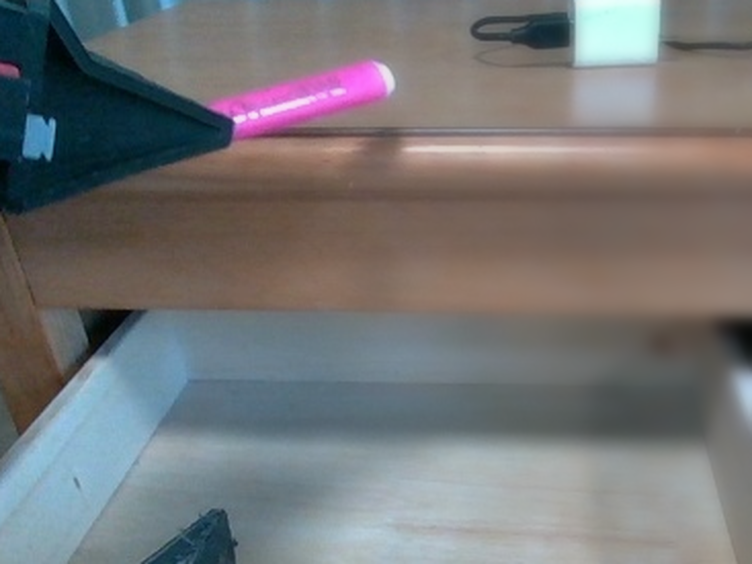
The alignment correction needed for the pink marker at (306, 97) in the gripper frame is 8 cm left and 0 cm up.
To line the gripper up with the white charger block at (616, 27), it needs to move 6 cm right.
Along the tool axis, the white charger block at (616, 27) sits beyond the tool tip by 39 cm.
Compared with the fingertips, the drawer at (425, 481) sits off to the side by 4 cm left.
